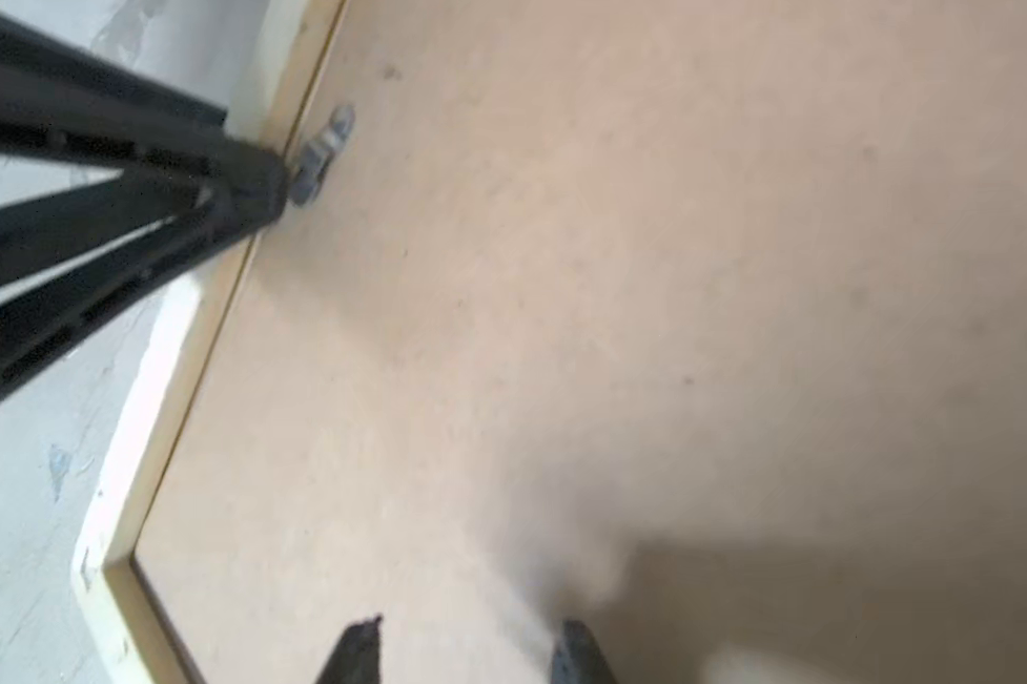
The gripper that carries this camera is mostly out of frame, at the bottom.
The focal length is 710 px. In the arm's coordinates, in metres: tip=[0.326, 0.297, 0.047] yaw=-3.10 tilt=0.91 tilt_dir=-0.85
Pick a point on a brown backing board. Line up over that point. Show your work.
Brown backing board: pixel (864, 304)
Where the gripper would land: (546, 631)
Offset right in the picture: about 0.049 m
Offset up in the picture: about 0.043 m
Picture right, in the arm's axes = (cos(yaw), sin(yaw)) = (cos(-3.10), sin(-3.10)) = (-0.999, -0.042)
Picture up, in the arm's axes = (-sin(yaw), cos(yaw)) = (0.042, -0.999)
Move = offset right * picture right + offset up * picture up = 0.049 * (-0.999, -0.042) + 0.043 * (0.042, -0.999) = (-0.047, -0.045) m
New position = tip + move = (0.326, 0.297) + (-0.047, -0.045) = (0.279, 0.252) m
Distance to move = sqrt((-0.047)^2 + (-0.045)^2) = 0.065 m
Already lined up (within 0.02 m)? 0.065 >= 0.02, so no
